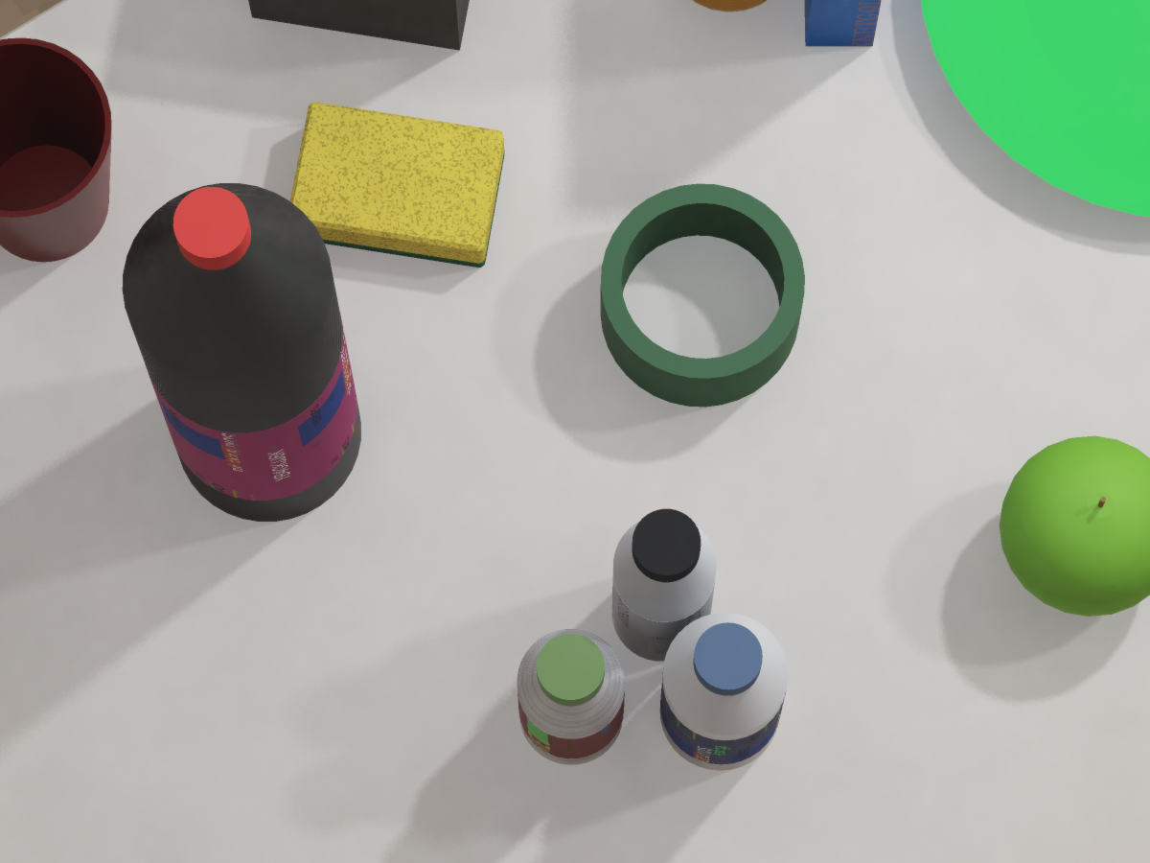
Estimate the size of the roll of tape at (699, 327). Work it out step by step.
Actual span ~ 10.4 cm
Endpoints: (695, 405), (708, 184)
Span in the image = sqrt((708 - 695)**2 + (405 - 184)**2) = 221 px
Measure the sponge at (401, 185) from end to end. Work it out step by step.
Actual span ~ 9.6 cm
Endpoints: (296, 169), (495, 200)
Span in the image = sqrt((495 - 296)**2 + (200 - 169)**2) = 201 px
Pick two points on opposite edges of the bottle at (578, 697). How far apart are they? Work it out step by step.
Actual span ~ 4.8 cm
Endpoints: (517, 697), (624, 697)
Span in the image = 624 - 517 = 107 px
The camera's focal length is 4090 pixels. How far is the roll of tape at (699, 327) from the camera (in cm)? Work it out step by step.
Distance = focal length * actual span / span in the image = 4090 * 10.4 / 221 = 192.5 cm
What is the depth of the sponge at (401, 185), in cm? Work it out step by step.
Distance = focal length * actual span / span in the image = 4090 * 9.6 / 201 = 195.3 cm
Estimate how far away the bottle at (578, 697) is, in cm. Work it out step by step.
Distance = focal length * actual span / span in the image = 4090 * 4.8 / 107 = 183.5 cm
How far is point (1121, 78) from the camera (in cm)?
197.8
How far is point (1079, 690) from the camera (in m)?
1.901
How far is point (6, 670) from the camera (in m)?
1.905
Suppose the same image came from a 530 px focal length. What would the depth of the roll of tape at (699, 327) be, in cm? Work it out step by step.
Distance = focal length * actual span / span in the image = 530 * 10.4 / 221 = 24.9 cm
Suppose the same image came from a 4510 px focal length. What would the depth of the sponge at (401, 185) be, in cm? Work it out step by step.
Distance = focal length * actual span / span in the image = 4510 * 9.6 / 201 = 215.4 cm
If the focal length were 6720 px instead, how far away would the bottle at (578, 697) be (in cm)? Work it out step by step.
Distance = focal length * actual span / span in the image = 6720 * 4.8 / 107 = 301.5 cm
